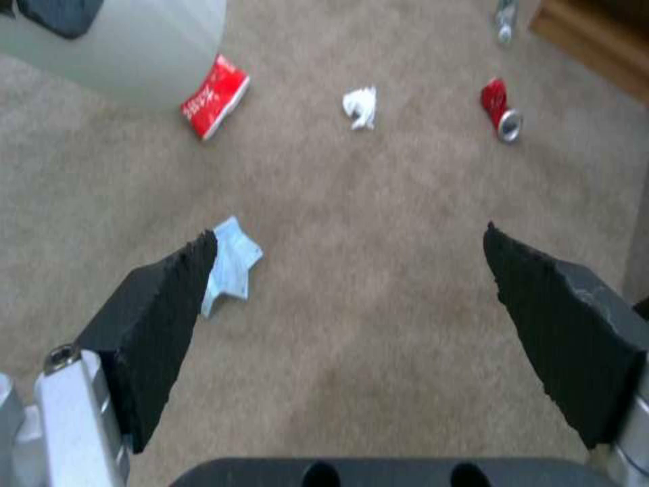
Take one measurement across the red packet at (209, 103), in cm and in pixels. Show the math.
Real size: about 14.4 cm
Opposite edges: (193, 126), (236, 68)
Size in pixels = sqrt((236 - 193)^2 + (126 - 68)^2) = 72 px
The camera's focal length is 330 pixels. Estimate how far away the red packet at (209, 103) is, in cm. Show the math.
Distance = focal length * real size / size in pixels = 330 * 14.4 / 72 = 66.0 cm
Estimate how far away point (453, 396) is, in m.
0.484
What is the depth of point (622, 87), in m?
1.001
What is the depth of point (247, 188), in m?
0.591
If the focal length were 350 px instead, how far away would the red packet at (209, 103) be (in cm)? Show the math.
Distance = focal length * real size / size in pixels = 350 * 14.4 / 72 = 70.0 cm
